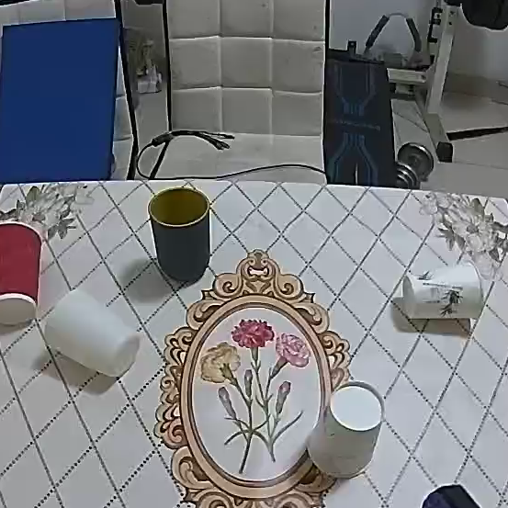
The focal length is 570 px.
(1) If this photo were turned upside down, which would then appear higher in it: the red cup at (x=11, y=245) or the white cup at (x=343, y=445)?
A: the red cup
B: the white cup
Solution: B
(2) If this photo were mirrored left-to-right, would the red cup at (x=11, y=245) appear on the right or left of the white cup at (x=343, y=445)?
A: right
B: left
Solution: A
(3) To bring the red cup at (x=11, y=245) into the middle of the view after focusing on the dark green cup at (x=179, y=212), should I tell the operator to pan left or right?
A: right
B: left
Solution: B
